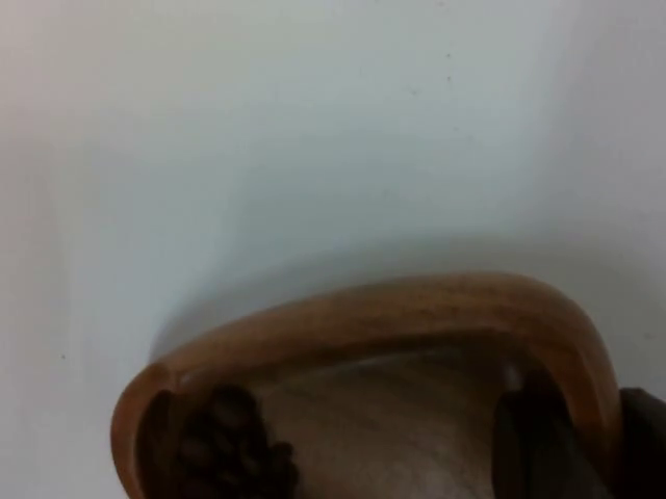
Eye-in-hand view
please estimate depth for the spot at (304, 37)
That's 133 mm.
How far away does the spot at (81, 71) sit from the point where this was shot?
Roughly 143 mm from the viewpoint.
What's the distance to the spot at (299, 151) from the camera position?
Somewhere near 135 mm.
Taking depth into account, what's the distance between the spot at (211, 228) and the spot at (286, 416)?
The distance is about 44 mm.
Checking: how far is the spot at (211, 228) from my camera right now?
Maybe 140 mm.
